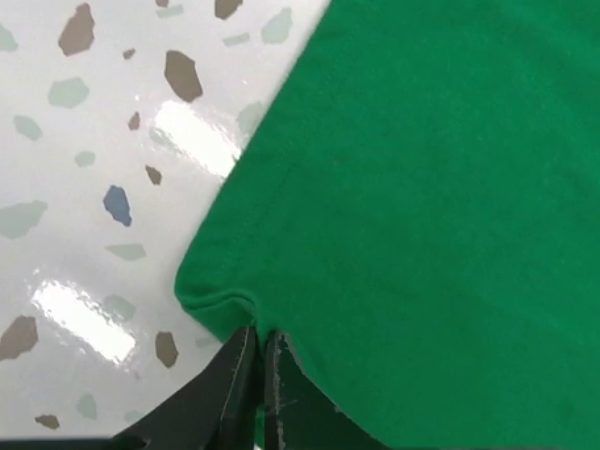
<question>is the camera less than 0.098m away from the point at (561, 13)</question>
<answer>no</answer>
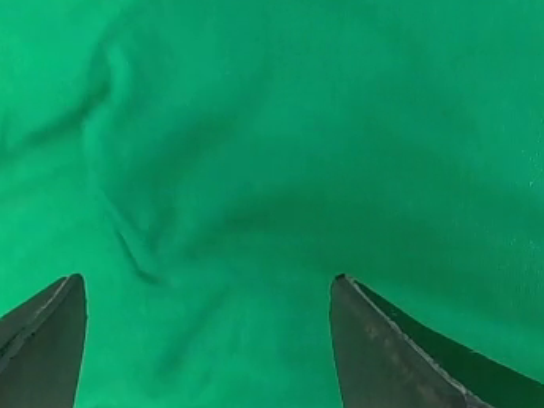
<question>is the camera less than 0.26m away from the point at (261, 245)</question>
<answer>yes</answer>
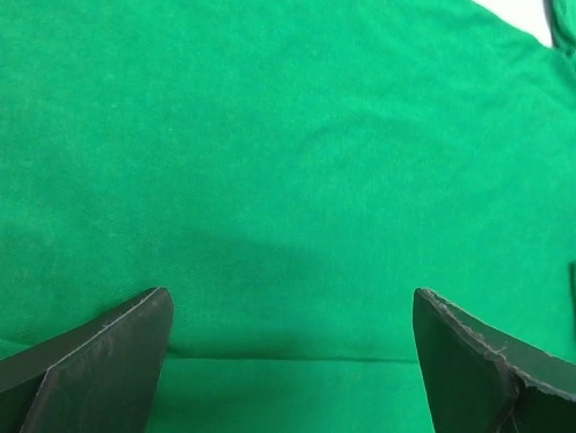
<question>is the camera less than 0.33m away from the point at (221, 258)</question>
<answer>yes</answer>
